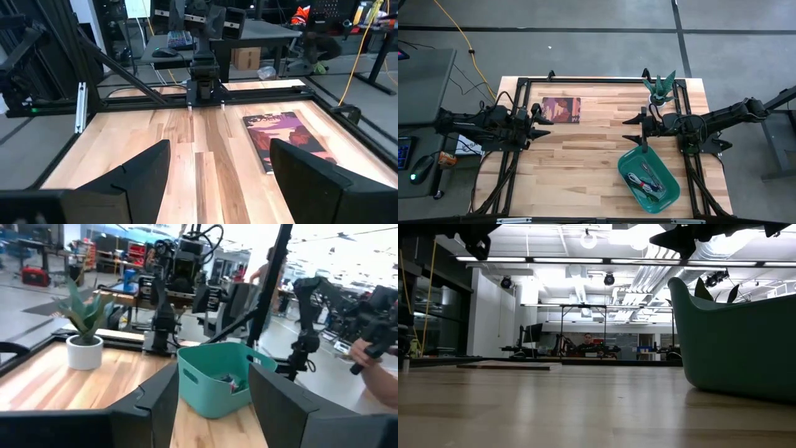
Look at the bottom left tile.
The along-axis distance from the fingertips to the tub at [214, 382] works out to 29 centimeters.
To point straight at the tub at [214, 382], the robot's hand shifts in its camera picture down.
